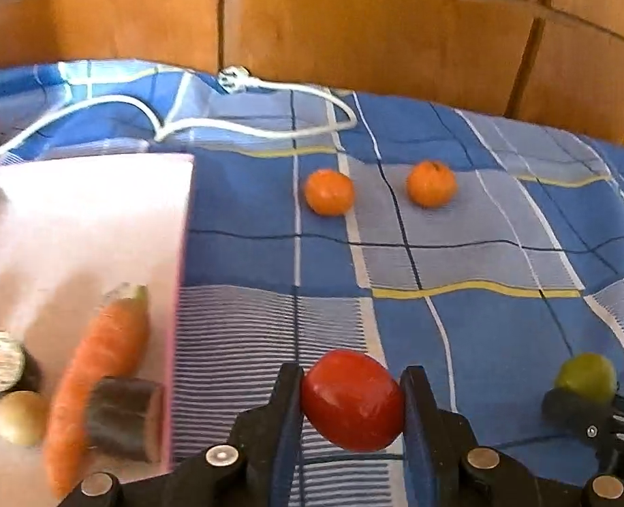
Which is at less depth: the spot at pixel column 612, row 353 or the spot at pixel column 408, row 97?
the spot at pixel column 612, row 353
What depth would a depth sensor at the camera report for the spot at pixel column 593, row 387 in mm?
about 159 millimeters
How far is the spot at pixel column 556, row 319 away from the spot at pixel column 469, row 448 in mm?
about 208 millimeters
Ranking the spot at pixel column 395, row 354 and the spot at pixel column 469, row 448 by distance from the camera, which comes out farther?
the spot at pixel column 395, row 354
Depth to the spot at pixel column 229, row 299, please. Answer in mm.
about 235 millimeters
What is the Euclidean distance between the spot at pixel column 408, row 97 and the spot at pixel column 229, row 299 in mm?
about 395 millimeters
What's the camera depth reading for the spot at pixel column 556, row 319 in mm?
about 243 millimeters
Can you estimate how far the spot at pixel column 395, row 354 is from the spot at pixel column 593, row 387 in mm?
about 106 millimeters
